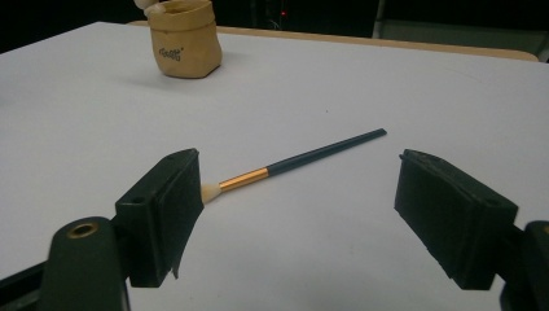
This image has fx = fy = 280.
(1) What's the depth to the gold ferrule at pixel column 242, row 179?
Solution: 19.8cm
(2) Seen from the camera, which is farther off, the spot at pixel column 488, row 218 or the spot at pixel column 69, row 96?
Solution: The spot at pixel column 69, row 96
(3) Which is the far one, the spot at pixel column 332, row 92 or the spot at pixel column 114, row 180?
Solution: The spot at pixel column 332, row 92
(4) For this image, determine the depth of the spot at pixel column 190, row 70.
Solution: 33.9cm
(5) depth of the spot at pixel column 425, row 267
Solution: 14.5cm
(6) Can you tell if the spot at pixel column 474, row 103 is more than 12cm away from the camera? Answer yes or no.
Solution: Yes
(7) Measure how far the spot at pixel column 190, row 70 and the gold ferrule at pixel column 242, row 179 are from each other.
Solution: 20.0cm
